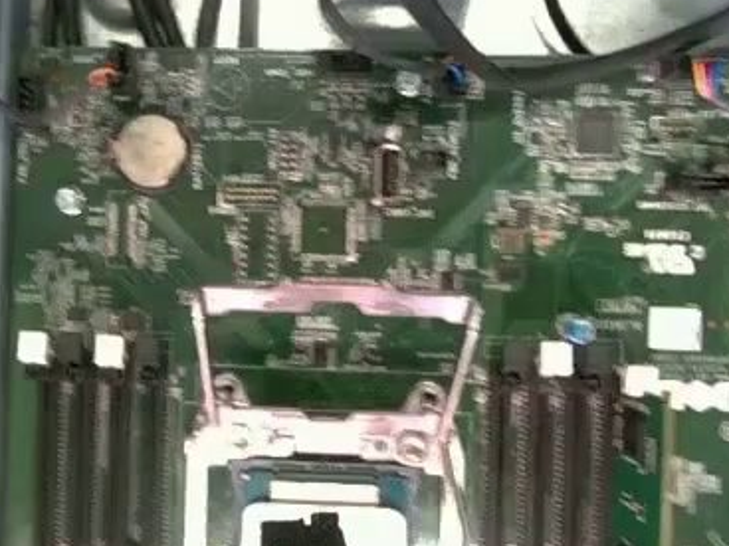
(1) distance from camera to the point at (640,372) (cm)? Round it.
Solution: 23
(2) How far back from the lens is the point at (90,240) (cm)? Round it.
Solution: 21
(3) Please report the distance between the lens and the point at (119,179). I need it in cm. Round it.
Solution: 21
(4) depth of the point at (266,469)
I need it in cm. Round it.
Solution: 22
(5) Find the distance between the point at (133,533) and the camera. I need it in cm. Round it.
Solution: 22
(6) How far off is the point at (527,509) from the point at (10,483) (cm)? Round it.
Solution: 14
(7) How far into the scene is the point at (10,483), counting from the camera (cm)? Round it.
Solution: 21
